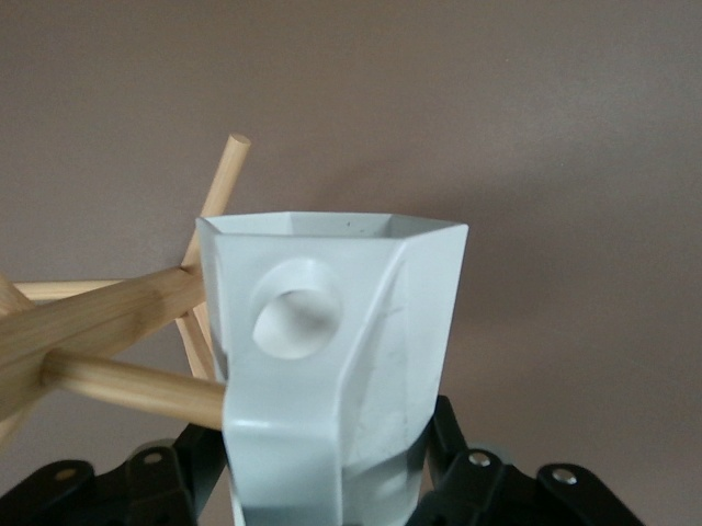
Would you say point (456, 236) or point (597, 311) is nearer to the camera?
point (456, 236)

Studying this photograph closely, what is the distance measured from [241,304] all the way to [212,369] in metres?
0.114

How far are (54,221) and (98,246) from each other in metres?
0.040

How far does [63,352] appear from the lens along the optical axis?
10.9 cm

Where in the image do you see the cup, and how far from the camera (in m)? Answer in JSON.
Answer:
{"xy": [329, 350], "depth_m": 0.104}

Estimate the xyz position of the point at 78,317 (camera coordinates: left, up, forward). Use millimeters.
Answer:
(83, -15, 126)

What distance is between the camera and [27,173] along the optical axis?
34.6cm

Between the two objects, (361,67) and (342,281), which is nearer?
(342,281)

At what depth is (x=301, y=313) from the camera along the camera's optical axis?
0.108 metres

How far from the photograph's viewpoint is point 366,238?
0.105m

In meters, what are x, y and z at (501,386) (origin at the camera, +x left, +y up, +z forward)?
(-0.132, -0.107, 0.381)

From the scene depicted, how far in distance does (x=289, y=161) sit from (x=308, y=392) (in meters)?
0.283

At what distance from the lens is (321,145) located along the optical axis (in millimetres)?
352

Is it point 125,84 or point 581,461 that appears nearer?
point 125,84

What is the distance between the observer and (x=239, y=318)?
0.106m

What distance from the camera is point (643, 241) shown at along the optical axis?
0.370 meters

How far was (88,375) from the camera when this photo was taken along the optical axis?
4.05 inches

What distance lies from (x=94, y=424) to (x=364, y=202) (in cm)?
30.7
